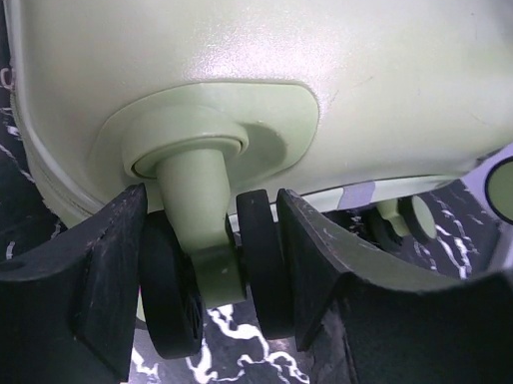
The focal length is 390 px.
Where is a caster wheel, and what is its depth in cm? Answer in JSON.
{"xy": [172, 299], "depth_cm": 11.7}
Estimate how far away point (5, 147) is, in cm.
29.8
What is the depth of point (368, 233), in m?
0.429
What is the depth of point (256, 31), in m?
0.135
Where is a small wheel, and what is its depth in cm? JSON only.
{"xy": [417, 216], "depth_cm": 37.3}
